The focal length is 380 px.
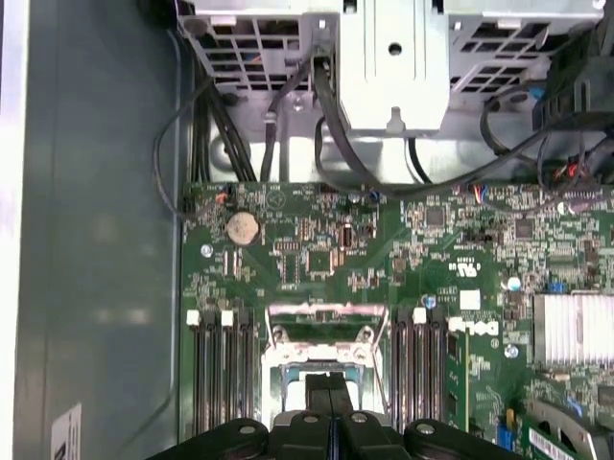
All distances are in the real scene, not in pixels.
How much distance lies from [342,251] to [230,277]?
0.073 m

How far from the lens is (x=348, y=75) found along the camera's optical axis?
6.53 inches

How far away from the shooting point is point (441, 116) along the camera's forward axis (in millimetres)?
164

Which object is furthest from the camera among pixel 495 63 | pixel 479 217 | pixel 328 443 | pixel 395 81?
pixel 479 217

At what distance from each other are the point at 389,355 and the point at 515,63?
0.613 ft

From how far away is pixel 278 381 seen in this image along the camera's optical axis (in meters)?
0.239

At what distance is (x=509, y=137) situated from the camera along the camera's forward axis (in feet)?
0.857

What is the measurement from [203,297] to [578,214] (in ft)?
0.814

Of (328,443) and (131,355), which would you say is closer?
(328,443)

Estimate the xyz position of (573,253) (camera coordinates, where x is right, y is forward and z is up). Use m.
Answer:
(0.173, 0.243, -0.013)

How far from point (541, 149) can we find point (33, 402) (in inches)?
11.00

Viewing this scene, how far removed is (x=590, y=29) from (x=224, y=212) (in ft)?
0.701

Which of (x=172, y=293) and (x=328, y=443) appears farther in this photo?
(x=172, y=293)

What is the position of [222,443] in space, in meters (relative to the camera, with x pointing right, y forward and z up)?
(-0.021, 0.094, -0.052)

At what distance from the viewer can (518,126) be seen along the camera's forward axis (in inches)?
10.30

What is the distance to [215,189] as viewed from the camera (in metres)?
0.246

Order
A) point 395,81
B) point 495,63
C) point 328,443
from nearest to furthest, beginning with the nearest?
1. point 328,443
2. point 395,81
3. point 495,63

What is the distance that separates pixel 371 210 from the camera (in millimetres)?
245

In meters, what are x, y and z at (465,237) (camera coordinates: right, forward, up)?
(0.103, 0.243, -0.002)

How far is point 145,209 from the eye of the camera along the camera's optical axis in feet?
0.643

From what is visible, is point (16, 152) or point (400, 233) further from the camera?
point (400, 233)

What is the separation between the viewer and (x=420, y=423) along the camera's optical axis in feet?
0.355

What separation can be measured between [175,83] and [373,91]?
13.4 centimetres
